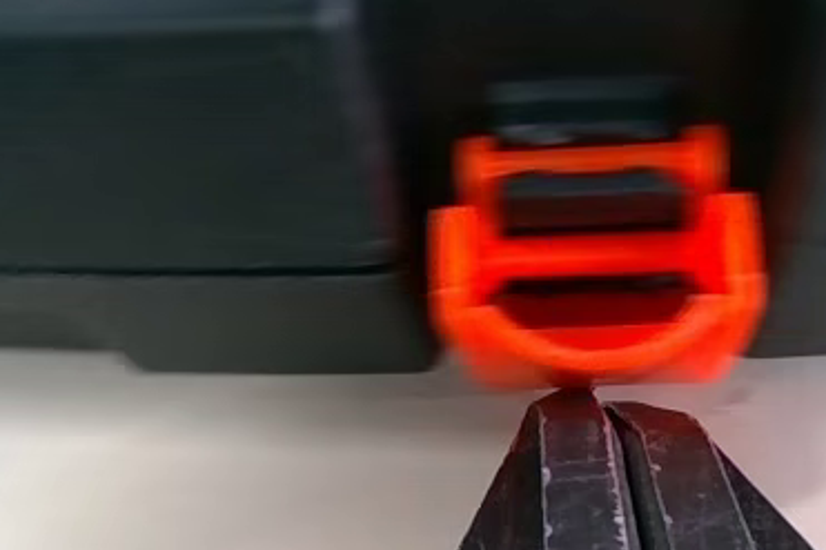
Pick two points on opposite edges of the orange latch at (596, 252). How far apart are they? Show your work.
Actual span ≈ 2.2 cm
Opposite edges: (592, 145), (601, 381)
Span in the image = sqrt((601 - 592)^2 + (381 - 145)^2) = 236 px
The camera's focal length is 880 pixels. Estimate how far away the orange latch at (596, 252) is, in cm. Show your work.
Distance from the camera = focal length * actual span / span in the image = 880 * 2.2 / 236 = 8.2 cm
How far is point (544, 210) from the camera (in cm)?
8.1
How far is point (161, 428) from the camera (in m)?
0.12
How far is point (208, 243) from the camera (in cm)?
8.4
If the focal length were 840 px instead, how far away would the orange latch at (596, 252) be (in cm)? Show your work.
Distance from the camera = focal length * actual span / span in the image = 840 * 2.2 / 236 = 7.8 cm
